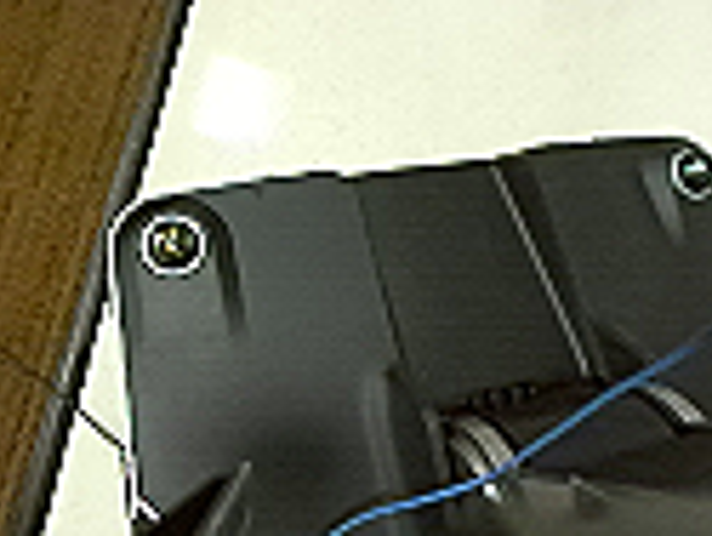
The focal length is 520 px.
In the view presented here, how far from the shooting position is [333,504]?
0.40 meters

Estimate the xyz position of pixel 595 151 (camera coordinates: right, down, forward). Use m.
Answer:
(0.254, -0.125, 0.571)

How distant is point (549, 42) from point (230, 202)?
2.489 ft

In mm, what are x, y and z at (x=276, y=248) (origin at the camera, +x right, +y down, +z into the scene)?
(-72, -18, 462)

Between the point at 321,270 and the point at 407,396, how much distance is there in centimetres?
13.1

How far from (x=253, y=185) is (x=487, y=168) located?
26.5 cm

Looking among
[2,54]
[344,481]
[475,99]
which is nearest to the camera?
[344,481]

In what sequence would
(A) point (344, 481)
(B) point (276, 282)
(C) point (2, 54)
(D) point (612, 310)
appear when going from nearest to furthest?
(A) point (344, 481)
(B) point (276, 282)
(D) point (612, 310)
(C) point (2, 54)

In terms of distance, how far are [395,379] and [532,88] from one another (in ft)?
2.28

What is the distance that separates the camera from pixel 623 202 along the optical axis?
565mm

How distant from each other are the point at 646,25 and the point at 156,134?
0.93m

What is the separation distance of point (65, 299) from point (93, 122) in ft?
0.82

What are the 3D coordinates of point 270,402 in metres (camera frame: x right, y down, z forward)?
(-0.071, 0.110, 0.421)

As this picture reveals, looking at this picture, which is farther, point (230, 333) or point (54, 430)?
point (54, 430)

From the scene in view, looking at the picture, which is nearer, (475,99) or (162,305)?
(162,305)

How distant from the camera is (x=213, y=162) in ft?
2.44

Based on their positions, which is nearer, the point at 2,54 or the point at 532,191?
the point at 532,191

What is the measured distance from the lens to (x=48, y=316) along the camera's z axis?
633 millimetres

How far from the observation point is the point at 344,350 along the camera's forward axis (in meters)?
0.44

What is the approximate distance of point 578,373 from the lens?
0.52m

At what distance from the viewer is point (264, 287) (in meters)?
0.45

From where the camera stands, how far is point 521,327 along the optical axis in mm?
530

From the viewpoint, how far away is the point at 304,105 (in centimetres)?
80.4
